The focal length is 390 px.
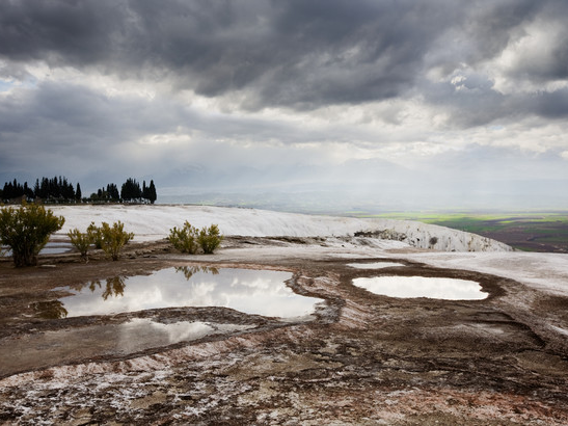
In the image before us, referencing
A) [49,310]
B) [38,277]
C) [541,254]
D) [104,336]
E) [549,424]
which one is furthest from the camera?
[541,254]

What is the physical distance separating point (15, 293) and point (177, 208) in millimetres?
45792

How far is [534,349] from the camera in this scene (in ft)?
20.3

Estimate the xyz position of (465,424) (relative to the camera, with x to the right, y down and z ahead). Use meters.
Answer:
(1.74, 2.02, 3.72)

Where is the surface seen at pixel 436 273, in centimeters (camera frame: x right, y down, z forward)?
(559, 223, 1429)

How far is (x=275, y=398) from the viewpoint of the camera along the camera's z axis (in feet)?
14.2

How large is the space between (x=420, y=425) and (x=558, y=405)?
164cm

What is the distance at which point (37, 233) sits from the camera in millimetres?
16144

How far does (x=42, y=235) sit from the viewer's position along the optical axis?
16362mm

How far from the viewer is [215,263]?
665 inches

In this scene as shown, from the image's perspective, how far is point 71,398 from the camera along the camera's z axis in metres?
4.43

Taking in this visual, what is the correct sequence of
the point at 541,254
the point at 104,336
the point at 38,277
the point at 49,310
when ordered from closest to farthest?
1. the point at 104,336
2. the point at 49,310
3. the point at 38,277
4. the point at 541,254

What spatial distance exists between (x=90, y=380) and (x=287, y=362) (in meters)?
2.54

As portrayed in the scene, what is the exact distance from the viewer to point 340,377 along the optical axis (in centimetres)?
500

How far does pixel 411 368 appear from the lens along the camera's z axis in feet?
17.6

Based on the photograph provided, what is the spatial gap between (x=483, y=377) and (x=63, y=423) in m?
4.81

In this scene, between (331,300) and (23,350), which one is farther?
(331,300)

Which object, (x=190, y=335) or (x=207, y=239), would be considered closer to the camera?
(x=190, y=335)

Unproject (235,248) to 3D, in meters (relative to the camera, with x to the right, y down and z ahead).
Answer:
(-3.12, 2.32, 25.31)

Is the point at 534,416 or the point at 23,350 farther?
the point at 23,350

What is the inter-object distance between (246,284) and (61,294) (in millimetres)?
4958

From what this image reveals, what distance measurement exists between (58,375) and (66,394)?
689mm

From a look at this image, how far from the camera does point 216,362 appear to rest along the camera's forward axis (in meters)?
5.64
